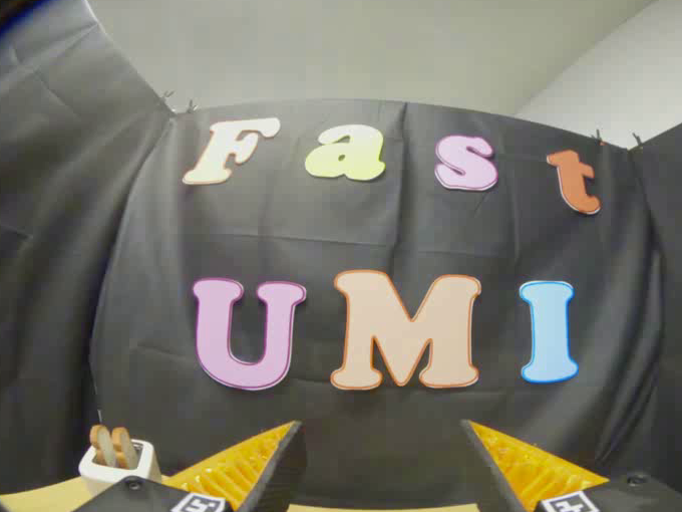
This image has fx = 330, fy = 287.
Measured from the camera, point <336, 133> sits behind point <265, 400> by 0.32 m.
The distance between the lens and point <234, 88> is 2.67 m.
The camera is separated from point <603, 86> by 1.53 m.
